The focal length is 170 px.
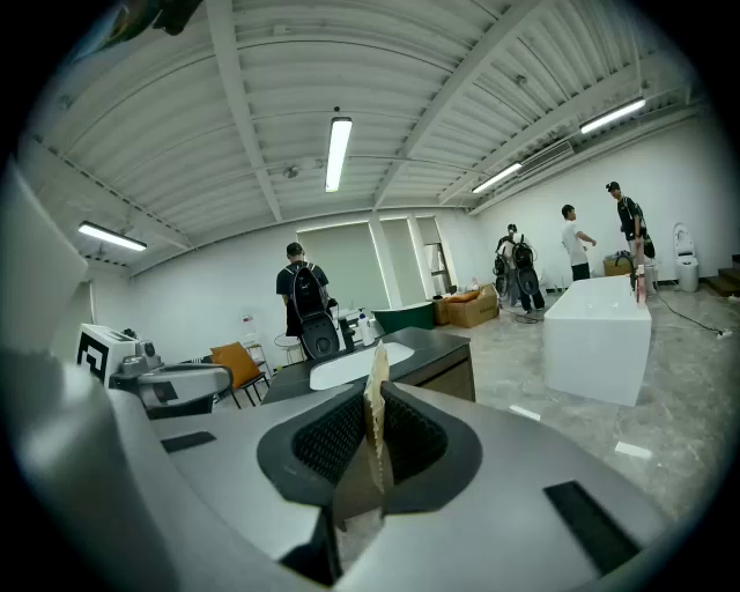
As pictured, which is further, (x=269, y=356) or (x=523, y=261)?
(x=269, y=356)

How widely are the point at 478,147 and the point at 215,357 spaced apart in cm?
484.9

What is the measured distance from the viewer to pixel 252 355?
2503 mm

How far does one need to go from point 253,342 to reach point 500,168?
5.90 metres

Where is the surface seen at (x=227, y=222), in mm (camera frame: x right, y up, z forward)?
(-2687, 1392, 2558)

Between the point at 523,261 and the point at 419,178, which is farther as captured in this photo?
the point at 419,178

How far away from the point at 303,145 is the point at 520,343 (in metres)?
3.59

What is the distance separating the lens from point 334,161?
5.524ft

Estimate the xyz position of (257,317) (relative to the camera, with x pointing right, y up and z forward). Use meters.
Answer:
(-2.099, -0.368, 2.864)

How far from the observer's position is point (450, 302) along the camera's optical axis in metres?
3.19

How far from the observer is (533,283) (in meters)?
2.31

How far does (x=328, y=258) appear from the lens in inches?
137.39

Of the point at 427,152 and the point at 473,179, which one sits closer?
the point at 427,152

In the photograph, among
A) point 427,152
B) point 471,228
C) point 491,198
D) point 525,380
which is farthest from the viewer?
point 471,228

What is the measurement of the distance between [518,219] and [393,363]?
4895 mm

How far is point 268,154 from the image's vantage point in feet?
5.23

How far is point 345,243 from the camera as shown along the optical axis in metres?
3.62

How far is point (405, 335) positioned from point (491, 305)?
2.80 m

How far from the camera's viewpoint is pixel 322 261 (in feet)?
11.29

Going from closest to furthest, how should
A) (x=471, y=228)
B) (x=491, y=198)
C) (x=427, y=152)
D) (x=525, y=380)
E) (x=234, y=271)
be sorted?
(x=525, y=380) → (x=427, y=152) → (x=234, y=271) → (x=491, y=198) → (x=471, y=228)

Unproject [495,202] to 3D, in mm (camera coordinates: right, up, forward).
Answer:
(3267, 2499, 3723)

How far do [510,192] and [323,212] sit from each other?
13.892 ft

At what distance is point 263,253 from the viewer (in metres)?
2.99
